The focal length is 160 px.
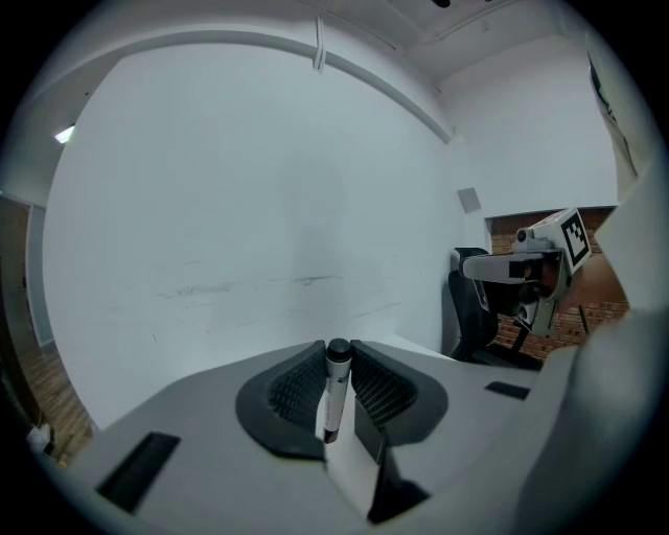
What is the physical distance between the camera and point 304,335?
0.43 meters

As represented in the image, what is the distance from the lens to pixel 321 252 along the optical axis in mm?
456

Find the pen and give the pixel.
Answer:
[332,402]

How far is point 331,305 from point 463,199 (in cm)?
134.4

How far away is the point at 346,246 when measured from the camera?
49.8 centimetres

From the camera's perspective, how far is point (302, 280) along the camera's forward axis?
429 millimetres

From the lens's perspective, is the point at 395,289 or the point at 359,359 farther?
the point at 395,289

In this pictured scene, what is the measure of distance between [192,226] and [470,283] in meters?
1.29

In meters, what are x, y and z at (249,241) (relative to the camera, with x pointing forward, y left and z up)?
(0.359, 0.213, 0.060)

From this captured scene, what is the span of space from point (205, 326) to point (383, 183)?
0.75m

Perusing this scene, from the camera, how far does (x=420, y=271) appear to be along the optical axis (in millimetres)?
711

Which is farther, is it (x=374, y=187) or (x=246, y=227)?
(x=374, y=187)

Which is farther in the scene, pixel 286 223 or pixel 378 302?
pixel 378 302

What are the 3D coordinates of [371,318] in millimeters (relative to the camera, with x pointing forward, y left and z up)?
(556, -133, -192)

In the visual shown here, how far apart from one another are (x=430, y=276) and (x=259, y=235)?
80.1cm

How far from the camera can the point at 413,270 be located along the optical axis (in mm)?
680

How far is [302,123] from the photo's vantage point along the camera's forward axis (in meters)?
0.41

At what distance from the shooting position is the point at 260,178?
36.4 cm
